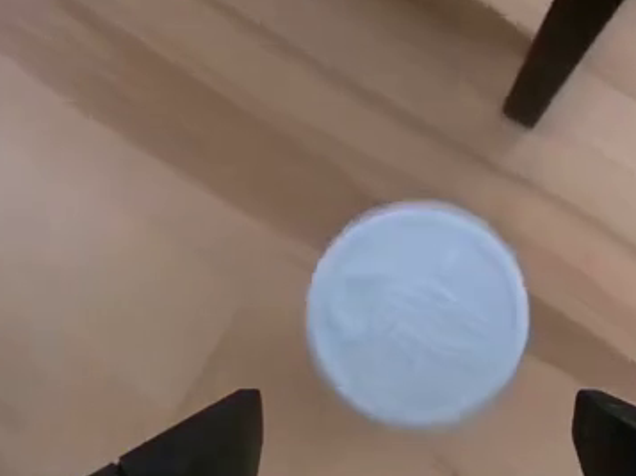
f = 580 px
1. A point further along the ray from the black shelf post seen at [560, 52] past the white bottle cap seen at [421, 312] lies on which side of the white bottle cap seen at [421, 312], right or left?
left
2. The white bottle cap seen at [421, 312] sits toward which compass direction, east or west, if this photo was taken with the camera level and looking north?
east
